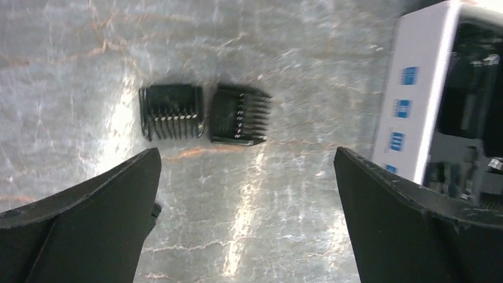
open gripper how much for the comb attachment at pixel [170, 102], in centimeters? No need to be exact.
Looks like 5 cm.
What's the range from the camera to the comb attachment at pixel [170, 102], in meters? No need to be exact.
It's 0.24 m away.
